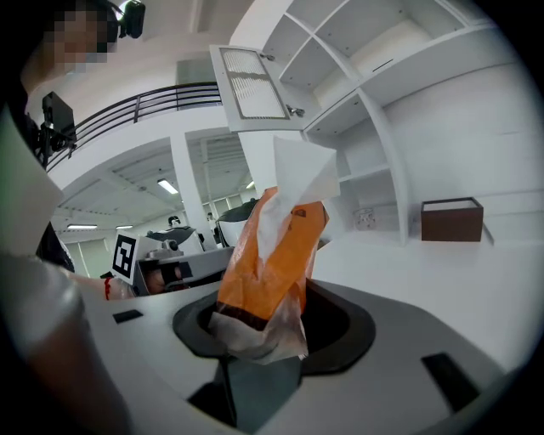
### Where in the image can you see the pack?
column 274, row 256

